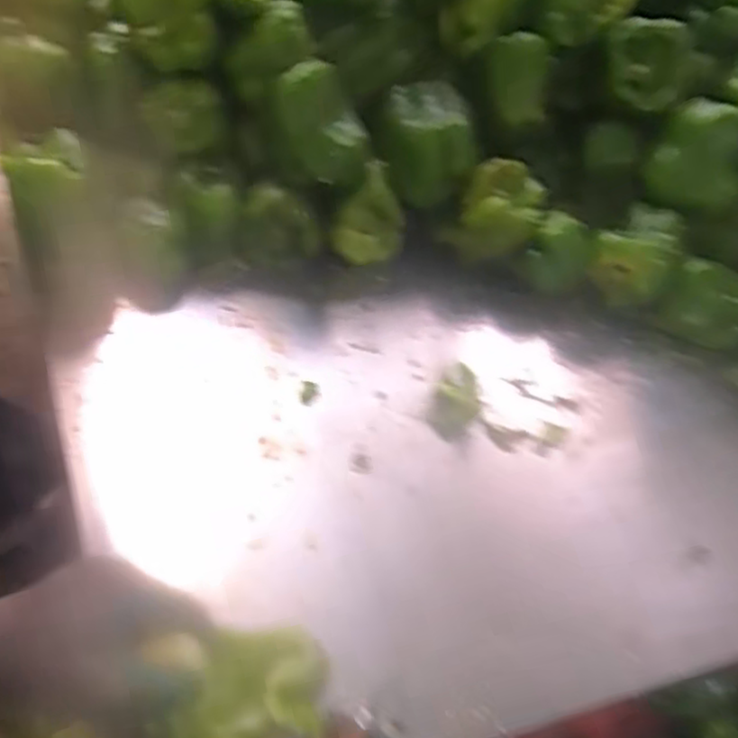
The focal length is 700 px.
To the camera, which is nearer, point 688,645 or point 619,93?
point 688,645

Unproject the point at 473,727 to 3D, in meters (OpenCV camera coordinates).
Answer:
(0.068, 0.238, 0.452)

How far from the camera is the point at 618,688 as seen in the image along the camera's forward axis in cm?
48.9

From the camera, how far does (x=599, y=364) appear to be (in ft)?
2.320

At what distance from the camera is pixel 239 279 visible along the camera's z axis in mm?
686

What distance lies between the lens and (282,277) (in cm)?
69.6

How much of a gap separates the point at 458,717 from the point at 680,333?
0.448 metres

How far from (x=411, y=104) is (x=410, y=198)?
0.261 ft

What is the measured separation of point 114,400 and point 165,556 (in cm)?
14.3

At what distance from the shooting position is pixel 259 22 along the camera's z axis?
2.060ft

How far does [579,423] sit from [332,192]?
301 millimetres

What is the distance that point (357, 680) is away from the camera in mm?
463

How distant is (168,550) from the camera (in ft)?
1.672

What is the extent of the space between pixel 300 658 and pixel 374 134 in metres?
0.458

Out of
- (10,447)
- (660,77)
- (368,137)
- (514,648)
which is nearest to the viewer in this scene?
(514,648)

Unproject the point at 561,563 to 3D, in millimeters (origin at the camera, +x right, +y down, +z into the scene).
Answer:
(143, 150, 543)

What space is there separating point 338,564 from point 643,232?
42.9cm

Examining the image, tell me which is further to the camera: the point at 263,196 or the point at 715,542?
the point at 263,196

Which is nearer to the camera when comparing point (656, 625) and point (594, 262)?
point (656, 625)

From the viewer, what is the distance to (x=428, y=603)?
1.667 feet

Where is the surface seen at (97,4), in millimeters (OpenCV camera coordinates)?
(-244, -318, 638)

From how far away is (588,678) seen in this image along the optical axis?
486mm

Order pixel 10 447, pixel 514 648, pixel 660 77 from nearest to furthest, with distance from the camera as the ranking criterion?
pixel 514 648
pixel 10 447
pixel 660 77
